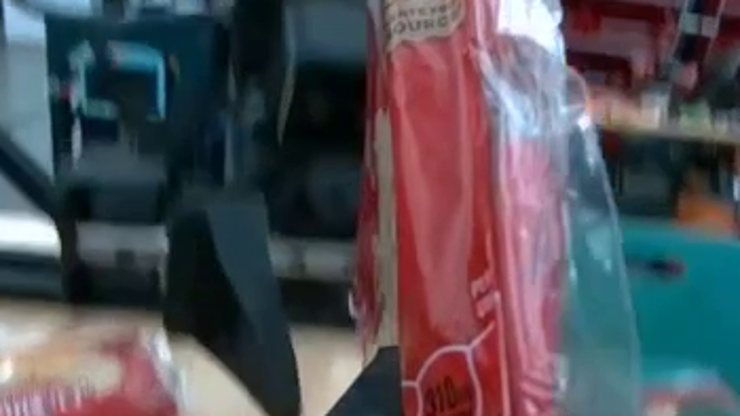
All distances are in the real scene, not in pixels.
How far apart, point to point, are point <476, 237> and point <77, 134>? 278cm
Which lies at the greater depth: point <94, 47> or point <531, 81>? point <94, 47>
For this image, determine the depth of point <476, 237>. 7cm
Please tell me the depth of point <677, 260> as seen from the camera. 54cm
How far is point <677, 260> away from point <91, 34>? 240cm
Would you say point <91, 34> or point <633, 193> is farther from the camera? point <633, 193>
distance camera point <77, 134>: 260cm
